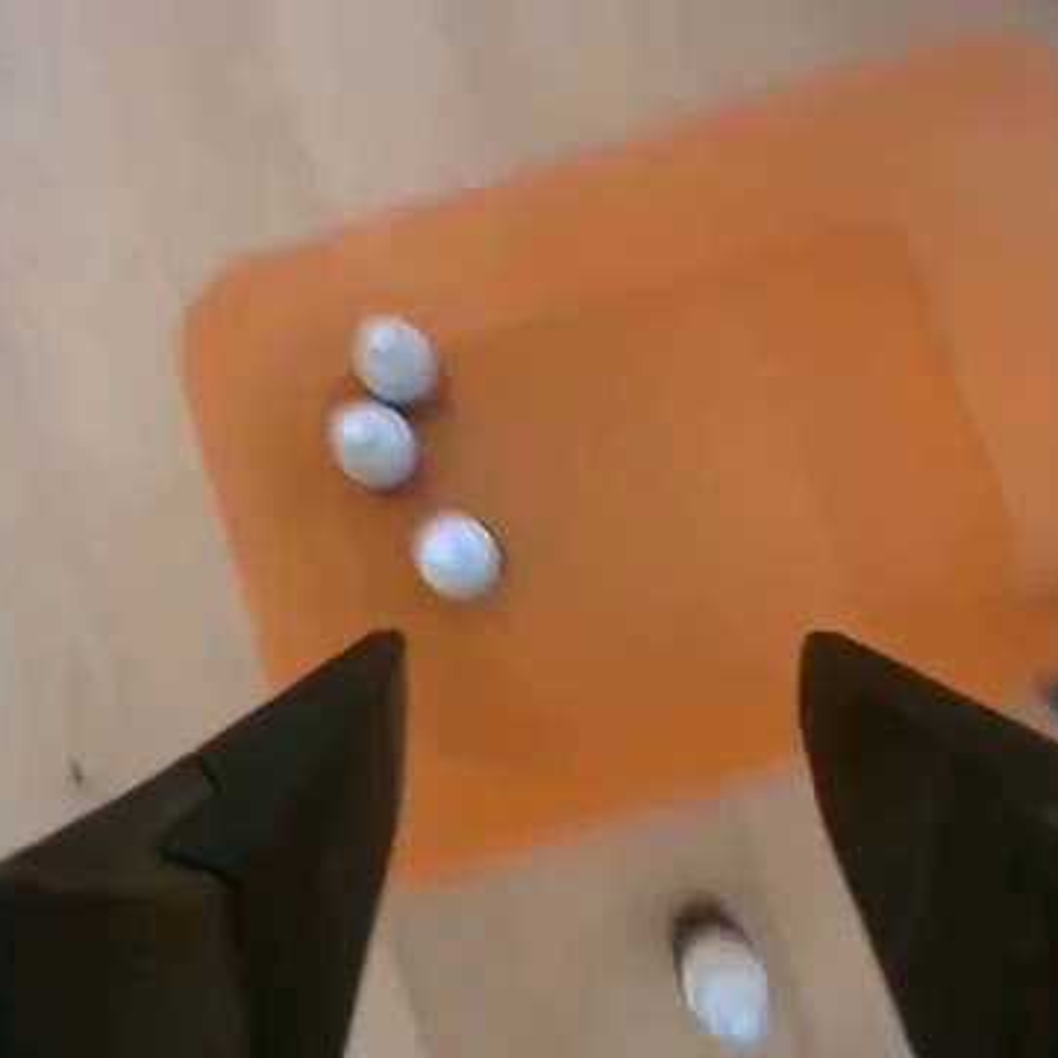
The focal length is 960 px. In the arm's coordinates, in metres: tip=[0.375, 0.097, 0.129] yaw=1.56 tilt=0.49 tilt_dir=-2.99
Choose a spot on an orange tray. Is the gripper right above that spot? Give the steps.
Orange tray: pixel (809, 412)
Going straight down, the gripper lands at: (616, 667)
Gap right in the image ≈ 0.051 m
Gap up in the image ≈ 0.067 m
Image right, in the arm's axes = (cos(yaw), sin(yaw)) = (cos(1.56), sin(1.56)) = (0.011, 1.000)
Image up, in the arm's axes = (-sin(yaw), cos(yaw)) = (-1.000, 0.011)
Move = gap right × image right + gap up × image up = 0.051 × (0.011, 1.000) + 0.067 × (-1.000, 0.011) = (-0.066, 0.052) m
Target = tip + move = (0.375, 0.097) + (-0.066, 0.052) = (0.309, 0.149) m
Length of the move = √((-0.066)² + 0.052²) = 0.084 m
Lined up (within 0.02 m)? 0.084 ≥ 0.02, so no
